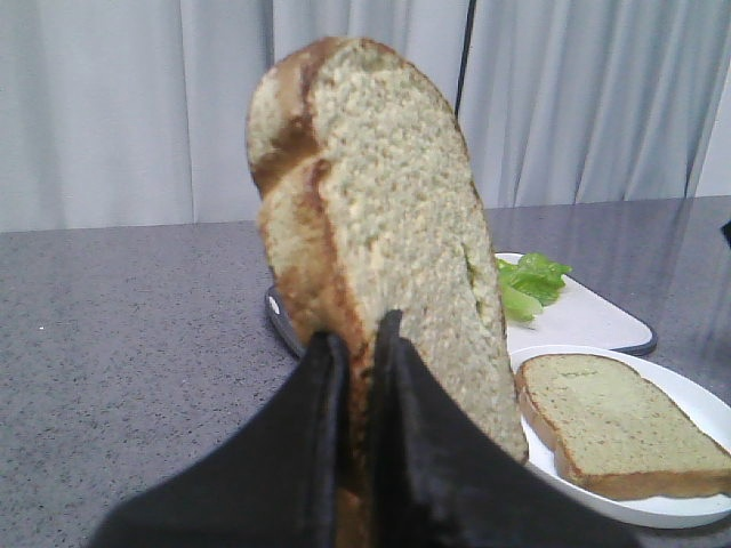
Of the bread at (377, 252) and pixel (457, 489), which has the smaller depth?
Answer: pixel (457, 489)
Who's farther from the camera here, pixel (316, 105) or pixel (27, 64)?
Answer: pixel (27, 64)
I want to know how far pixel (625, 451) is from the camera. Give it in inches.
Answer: 14.1 inches
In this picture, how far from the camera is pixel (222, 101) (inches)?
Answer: 29.9 inches
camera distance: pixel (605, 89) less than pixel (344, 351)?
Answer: nope
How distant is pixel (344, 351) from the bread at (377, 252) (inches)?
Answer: 1.0 inches
